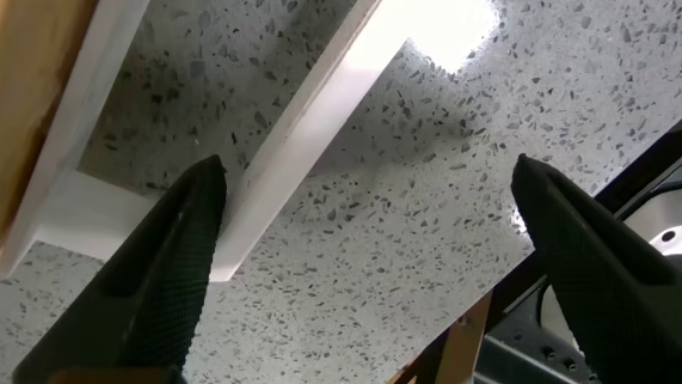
Depth-wise, the point at <551, 341> or the point at <534, 144>: which comes first? The point at <534, 144>
What distance separates the point at <521, 325> from the point at <551, 341>, in cm? 3.1 centimeters
What's the range from the camera to the point at <521, 325>, in cm? 28.3 centimeters
What is the distance between the point at <235, 211> and the point at <534, 144>, measured point to point, in cm? 11.5 centimeters
